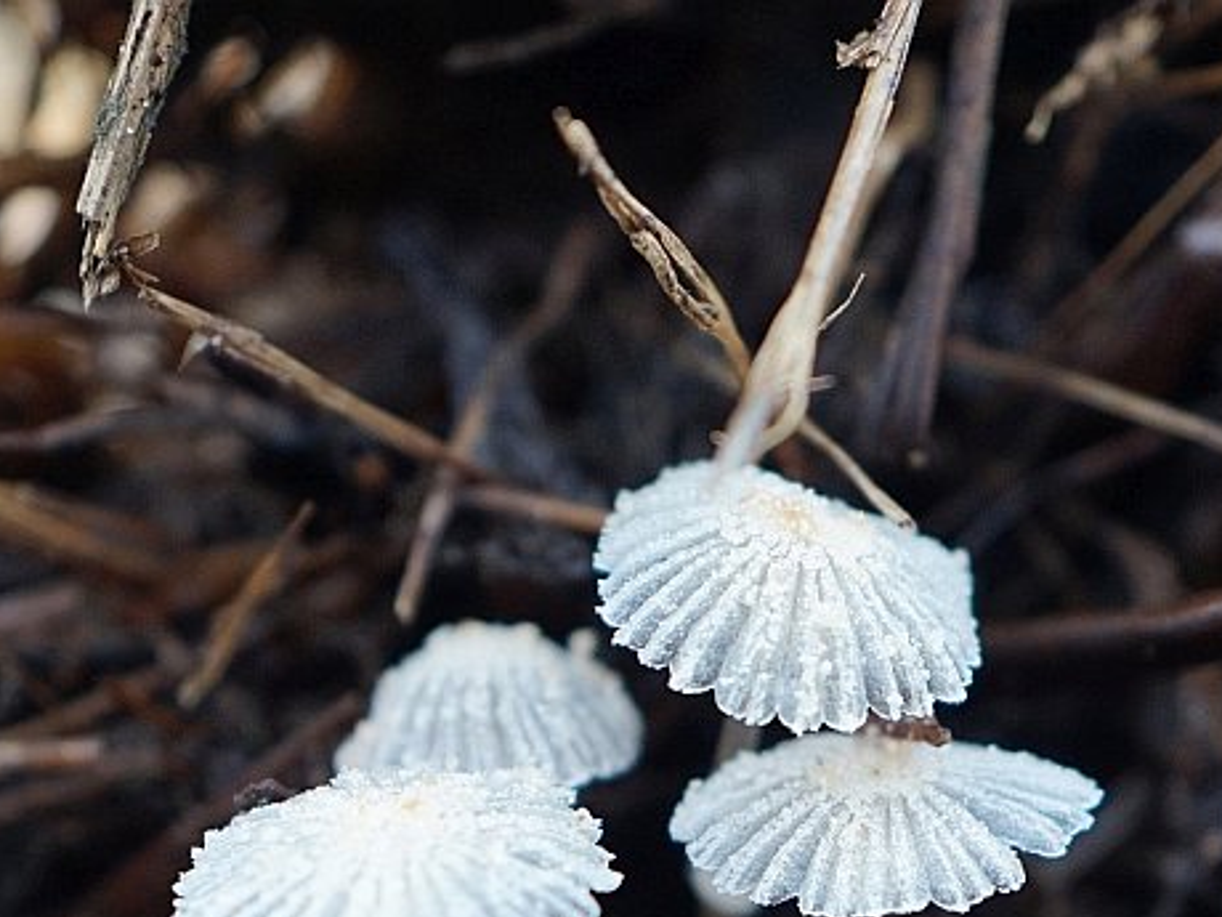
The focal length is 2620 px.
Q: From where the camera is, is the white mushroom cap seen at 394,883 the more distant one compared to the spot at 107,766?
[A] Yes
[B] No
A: B
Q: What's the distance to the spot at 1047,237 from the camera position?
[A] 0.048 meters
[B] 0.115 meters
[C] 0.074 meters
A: B
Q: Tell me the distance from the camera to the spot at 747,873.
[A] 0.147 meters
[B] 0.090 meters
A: B
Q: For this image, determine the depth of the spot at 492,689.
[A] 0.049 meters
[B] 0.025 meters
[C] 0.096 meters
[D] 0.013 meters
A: C
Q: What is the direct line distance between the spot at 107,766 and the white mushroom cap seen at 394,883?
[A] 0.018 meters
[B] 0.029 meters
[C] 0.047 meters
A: B
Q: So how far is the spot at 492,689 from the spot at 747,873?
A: 0.013 meters
